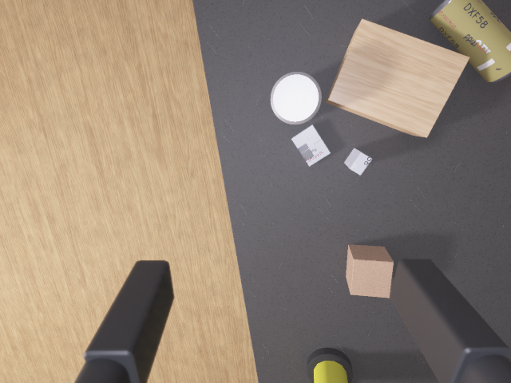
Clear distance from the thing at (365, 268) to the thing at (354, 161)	14.0 centimetres
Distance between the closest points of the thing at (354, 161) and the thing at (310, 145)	3.0 centimetres
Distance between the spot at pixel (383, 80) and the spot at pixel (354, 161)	11.9 centimetres
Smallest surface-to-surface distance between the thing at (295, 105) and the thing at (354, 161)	8.8 centimetres
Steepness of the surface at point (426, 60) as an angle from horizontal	0 degrees
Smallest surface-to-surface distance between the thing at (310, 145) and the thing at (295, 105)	1.0 centimetres
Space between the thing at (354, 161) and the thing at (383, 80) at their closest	5.1 centimetres
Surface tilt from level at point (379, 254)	90 degrees
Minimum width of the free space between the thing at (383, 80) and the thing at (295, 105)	1.2 centimetres
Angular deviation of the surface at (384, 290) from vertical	90 degrees
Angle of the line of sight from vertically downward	16 degrees
